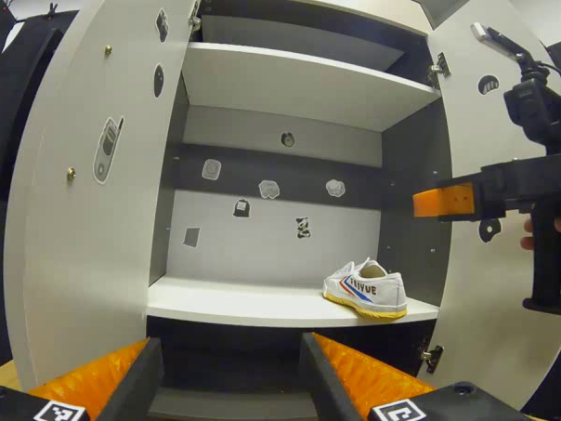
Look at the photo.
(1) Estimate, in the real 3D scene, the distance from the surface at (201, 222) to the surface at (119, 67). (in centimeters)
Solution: That's roughly 48.2 cm.
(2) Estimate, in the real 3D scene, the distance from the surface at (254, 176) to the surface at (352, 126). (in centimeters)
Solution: That's roughly 27.8 cm.
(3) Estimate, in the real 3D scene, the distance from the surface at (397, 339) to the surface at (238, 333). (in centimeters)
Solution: That's roughly 35.6 cm.
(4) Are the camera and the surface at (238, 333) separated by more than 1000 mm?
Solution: no
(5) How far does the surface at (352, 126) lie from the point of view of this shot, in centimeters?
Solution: It's 68.1 cm away.
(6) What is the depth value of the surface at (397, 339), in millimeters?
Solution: I'd estimate 527 mm.
